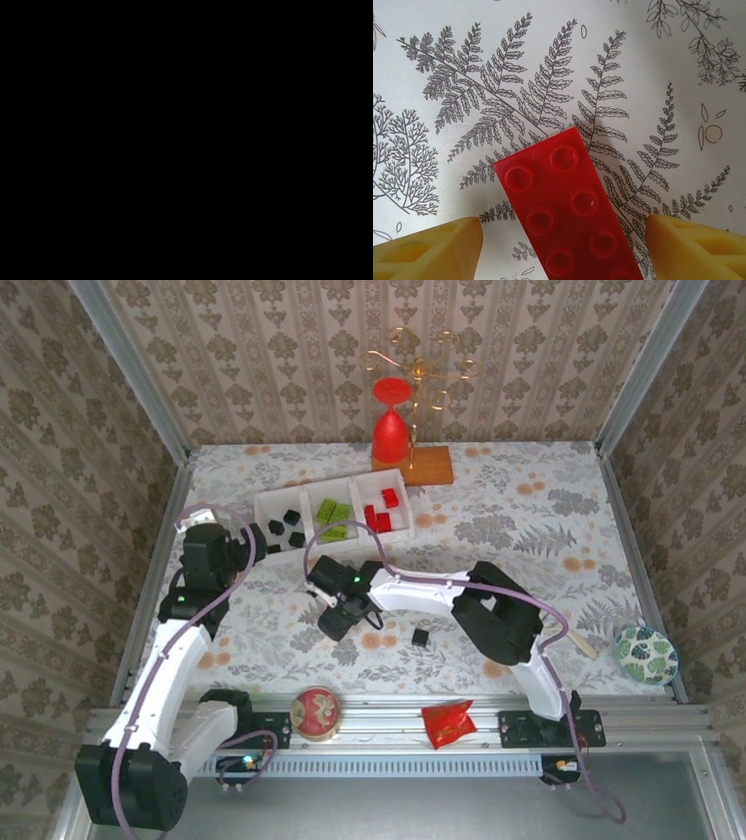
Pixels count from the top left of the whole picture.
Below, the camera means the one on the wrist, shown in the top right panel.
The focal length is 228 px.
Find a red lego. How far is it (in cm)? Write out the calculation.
Position in the image: (568, 204)
Edge pixels: (528, 239), (609, 202)
Apparent size = √((609 − 528)² + (239 − 202)²) = 89 px
Actual size ≈ 3.1 cm
Depth = focal length × actual size / apparent size = 228 × 3.1 / 89 = 7.9 cm
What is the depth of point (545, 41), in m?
0.09
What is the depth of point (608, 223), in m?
0.08
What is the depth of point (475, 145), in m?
0.10
